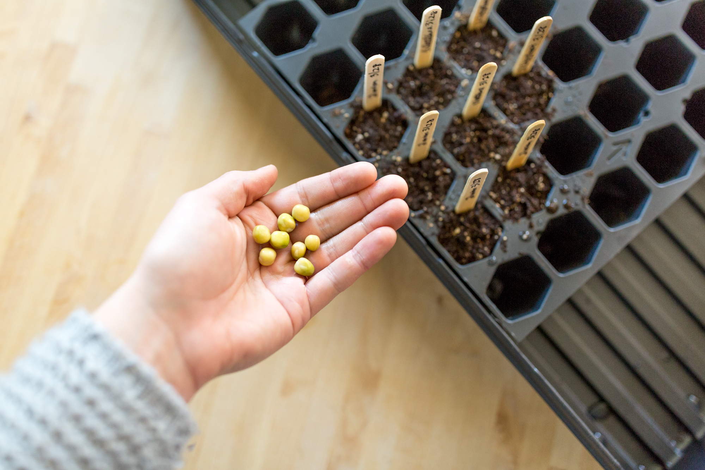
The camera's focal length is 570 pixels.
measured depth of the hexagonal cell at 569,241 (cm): 38
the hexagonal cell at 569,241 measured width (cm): 4
